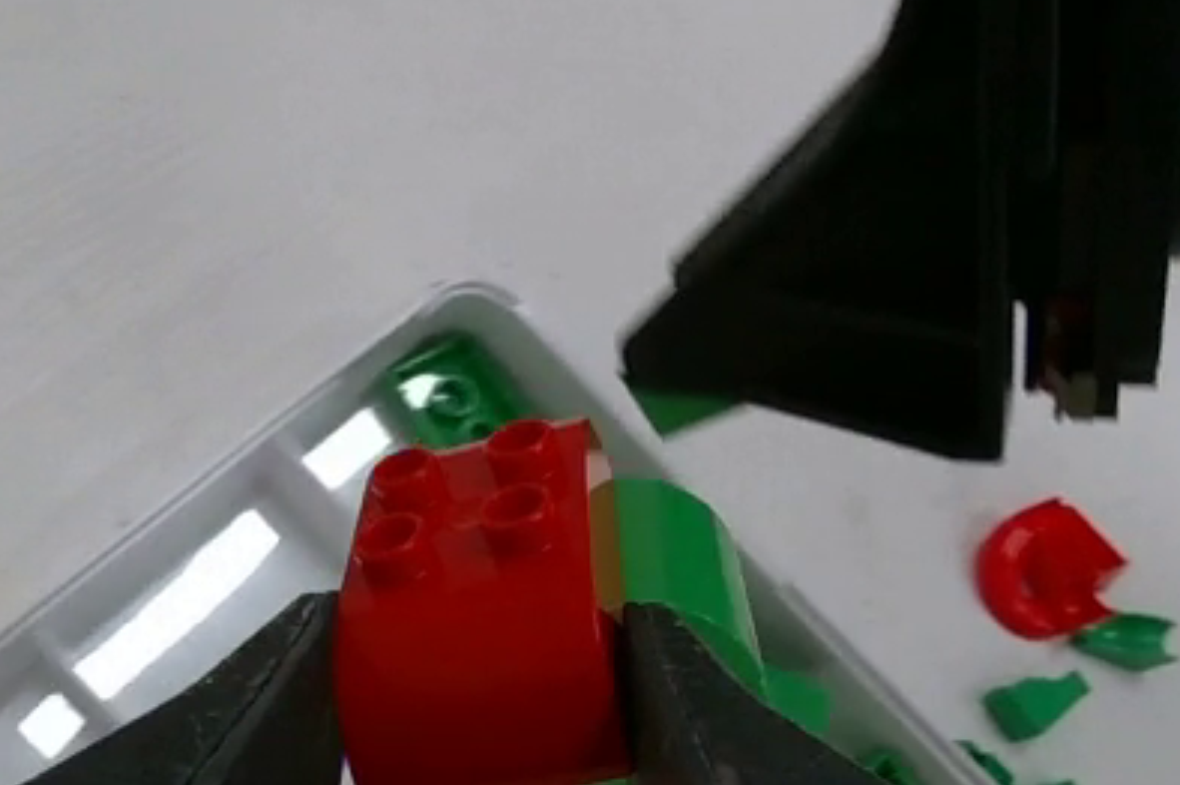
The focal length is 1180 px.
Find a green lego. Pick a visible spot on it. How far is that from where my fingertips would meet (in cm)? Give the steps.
Where the fingertips would meet: pixel (480, 624), depth ≈ 14.9 cm
Green lego: pixel (1034, 705), depth ≈ 40.7 cm
Forward = object depth − fingertip depth = 40.7 − 14.9 = 25.8 cm
Right of the fingertips ≈ 18.3 cm
Down from the fingertips ≈ 5.7 cm
Distance = √(forward² + right² + down²) = √(25.8² + 18.3² + 5.7²) = 32.1 cm
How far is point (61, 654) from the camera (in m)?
0.298
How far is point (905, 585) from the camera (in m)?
0.423
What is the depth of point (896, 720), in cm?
35.2
